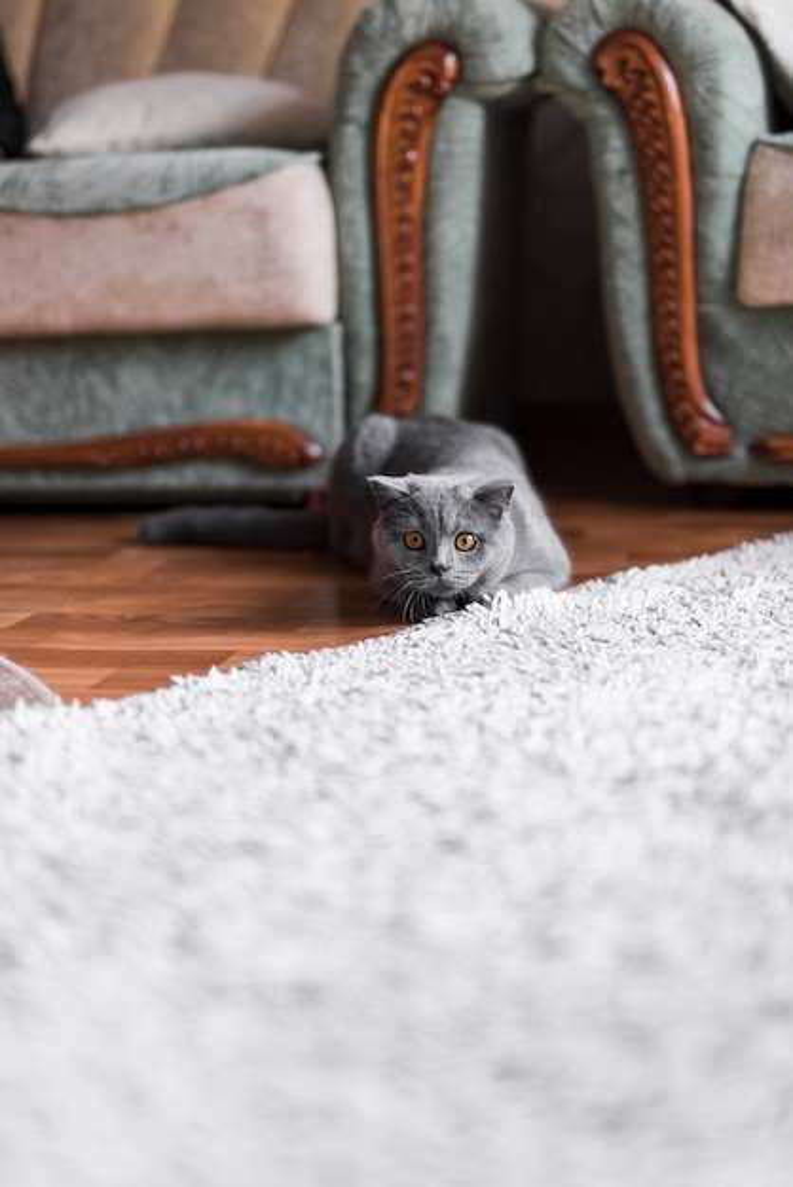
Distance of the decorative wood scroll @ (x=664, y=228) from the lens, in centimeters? 271.7 centimeters
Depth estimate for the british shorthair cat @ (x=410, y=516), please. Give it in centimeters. 223.7 centimeters
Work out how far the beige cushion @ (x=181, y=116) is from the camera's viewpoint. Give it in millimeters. 2963 millimeters
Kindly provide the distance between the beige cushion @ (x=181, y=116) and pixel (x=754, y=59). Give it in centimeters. 78.9 centimeters
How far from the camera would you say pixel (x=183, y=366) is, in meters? 2.850 meters
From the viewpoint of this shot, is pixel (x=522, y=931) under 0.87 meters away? no
